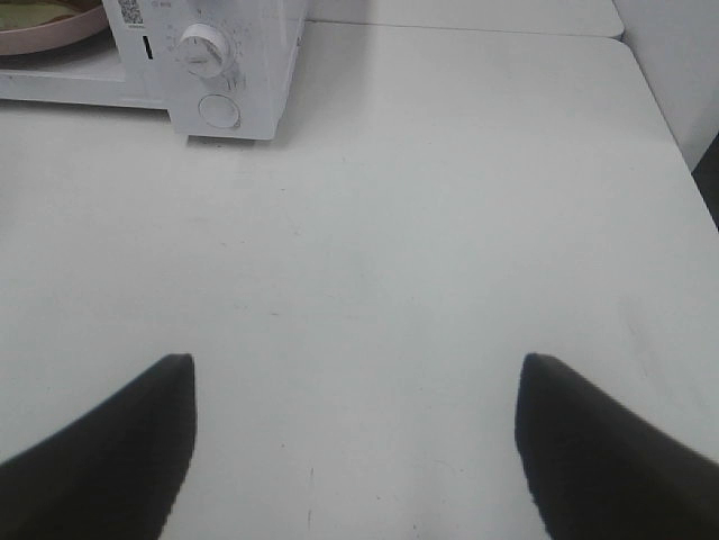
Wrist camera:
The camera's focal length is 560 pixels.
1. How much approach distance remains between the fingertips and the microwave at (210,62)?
14.3 in.
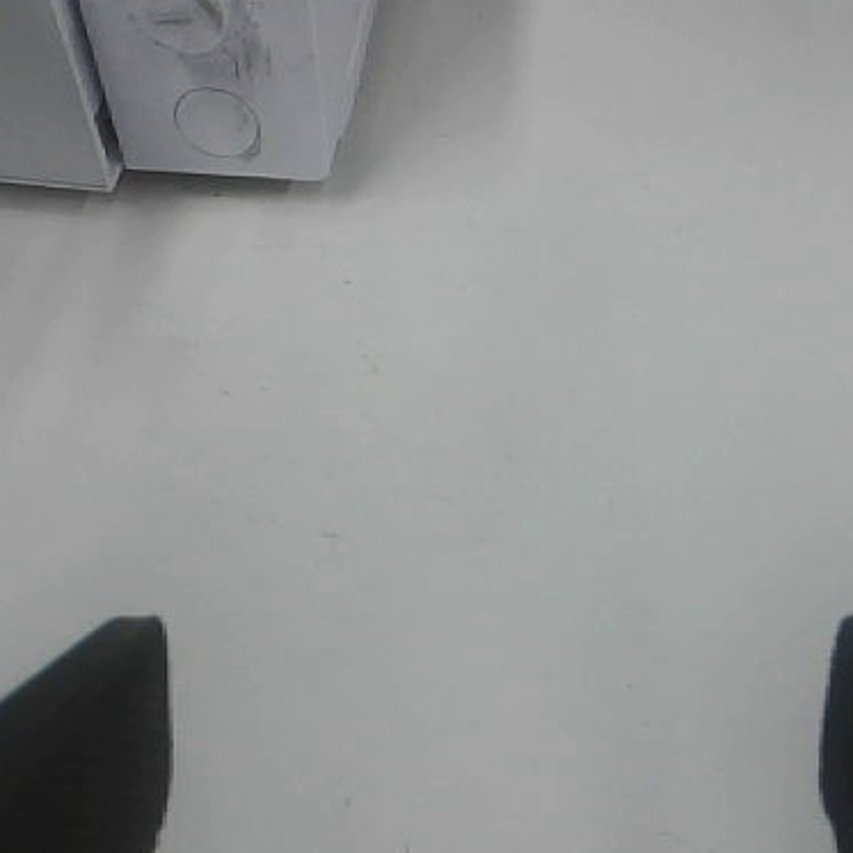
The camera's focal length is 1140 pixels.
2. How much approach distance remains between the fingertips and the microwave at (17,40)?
15.6 in.
